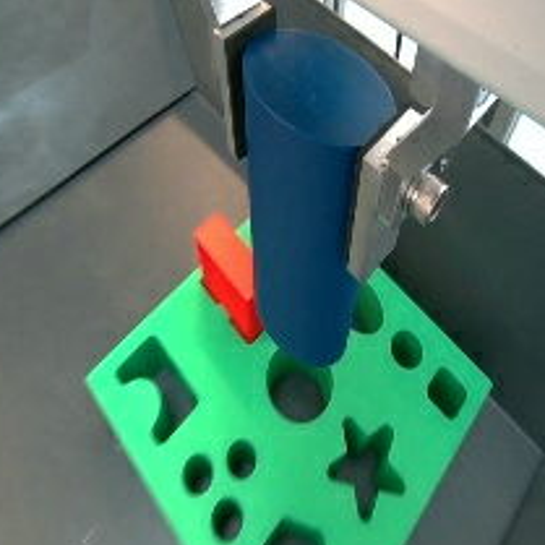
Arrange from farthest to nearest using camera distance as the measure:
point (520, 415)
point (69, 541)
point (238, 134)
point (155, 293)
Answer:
point (155, 293), point (520, 415), point (69, 541), point (238, 134)

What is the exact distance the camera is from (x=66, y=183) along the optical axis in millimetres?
468

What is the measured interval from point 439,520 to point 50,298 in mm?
386

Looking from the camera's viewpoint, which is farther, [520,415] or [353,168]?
[520,415]

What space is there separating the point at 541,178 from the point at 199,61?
1.294ft

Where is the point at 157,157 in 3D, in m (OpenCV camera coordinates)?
(-0.136, -0.102, 0.486)

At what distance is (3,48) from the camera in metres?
0.434

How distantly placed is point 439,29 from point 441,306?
33.6 centimetres

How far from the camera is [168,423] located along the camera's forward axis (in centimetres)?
33.4

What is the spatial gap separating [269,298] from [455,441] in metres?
0.200

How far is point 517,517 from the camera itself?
32.3cm

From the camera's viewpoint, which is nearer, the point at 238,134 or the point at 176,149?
the point at 238,134

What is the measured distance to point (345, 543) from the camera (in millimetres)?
273

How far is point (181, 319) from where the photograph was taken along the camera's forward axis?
0.342 metres

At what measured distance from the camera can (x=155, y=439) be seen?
306 millimetres

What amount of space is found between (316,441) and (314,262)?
0.172m

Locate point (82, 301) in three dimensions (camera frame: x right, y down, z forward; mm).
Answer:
(-187, 21, 405)

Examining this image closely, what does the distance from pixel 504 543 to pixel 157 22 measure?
0.550 metres

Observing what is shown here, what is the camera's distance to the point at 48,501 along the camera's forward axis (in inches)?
12.99

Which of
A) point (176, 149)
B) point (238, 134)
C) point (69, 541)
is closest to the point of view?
point (238, 134)

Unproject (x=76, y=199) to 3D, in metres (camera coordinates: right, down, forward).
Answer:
(-0.218, -0.061, 0.458)

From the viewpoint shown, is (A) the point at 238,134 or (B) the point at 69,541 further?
(B) the point at 69,541

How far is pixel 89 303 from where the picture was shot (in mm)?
404
